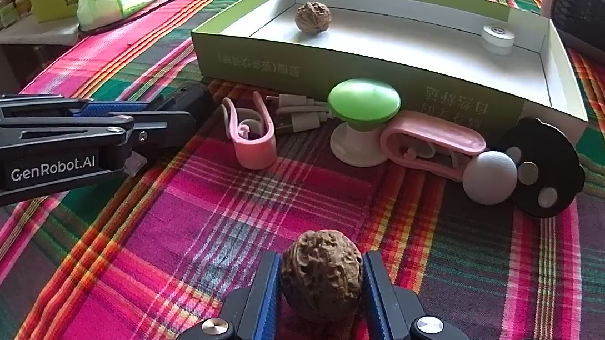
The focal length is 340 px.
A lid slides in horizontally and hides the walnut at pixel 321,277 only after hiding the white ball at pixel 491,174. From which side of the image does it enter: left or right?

right

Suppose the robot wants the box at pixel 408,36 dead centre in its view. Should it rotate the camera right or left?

right

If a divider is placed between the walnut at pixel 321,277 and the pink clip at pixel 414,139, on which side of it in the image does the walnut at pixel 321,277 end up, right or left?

left

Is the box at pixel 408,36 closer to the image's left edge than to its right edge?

no

